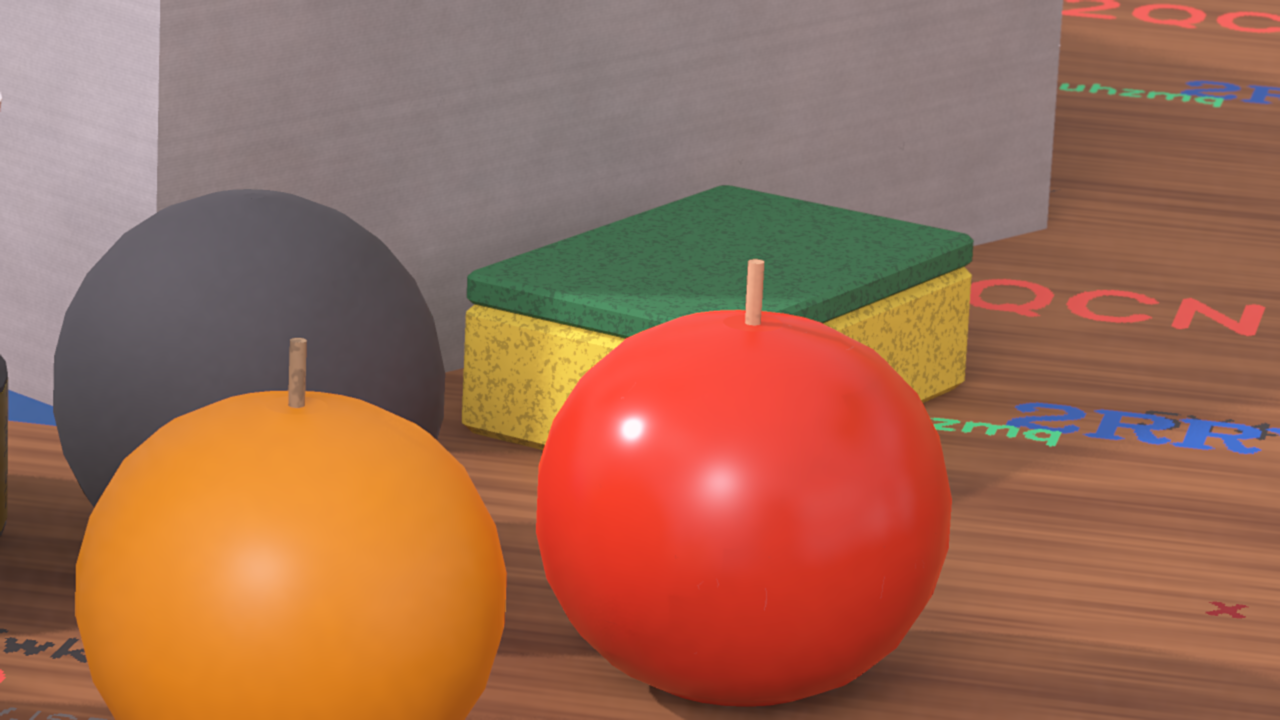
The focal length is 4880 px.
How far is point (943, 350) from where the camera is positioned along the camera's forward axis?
3.128 feet

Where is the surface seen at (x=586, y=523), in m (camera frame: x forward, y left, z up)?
(0.765, 0.008, -0.026)

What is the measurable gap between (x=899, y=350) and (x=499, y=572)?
21.9cm

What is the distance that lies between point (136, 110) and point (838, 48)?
0.187m

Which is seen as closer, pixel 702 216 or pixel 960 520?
pixel 960 520

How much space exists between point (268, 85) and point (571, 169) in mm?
86

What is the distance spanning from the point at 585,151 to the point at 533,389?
0.080 metres

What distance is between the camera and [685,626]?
761 millimetres

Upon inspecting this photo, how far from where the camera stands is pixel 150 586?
0.713 meters

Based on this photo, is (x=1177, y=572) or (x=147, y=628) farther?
(x=1177, y=572)

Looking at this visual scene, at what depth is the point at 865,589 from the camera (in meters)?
0.762

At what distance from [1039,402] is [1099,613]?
0.124m

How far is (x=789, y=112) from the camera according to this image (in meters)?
1.016

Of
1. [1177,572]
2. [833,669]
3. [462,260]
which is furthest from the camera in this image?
[462,260]

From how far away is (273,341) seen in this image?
79.8cm

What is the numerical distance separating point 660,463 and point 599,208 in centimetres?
22.8

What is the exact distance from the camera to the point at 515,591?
837mm

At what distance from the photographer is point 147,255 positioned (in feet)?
2.658

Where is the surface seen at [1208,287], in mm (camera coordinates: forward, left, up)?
(1047, -122, 16)

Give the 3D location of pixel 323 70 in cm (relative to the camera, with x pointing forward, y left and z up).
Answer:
(91.7, 6.0, 5.4)

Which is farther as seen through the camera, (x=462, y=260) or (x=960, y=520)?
(x=462, y=260)

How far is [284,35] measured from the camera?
35.75 inches

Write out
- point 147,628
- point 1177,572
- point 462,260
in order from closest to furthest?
point 147,628
point 1177,572
point 462,260
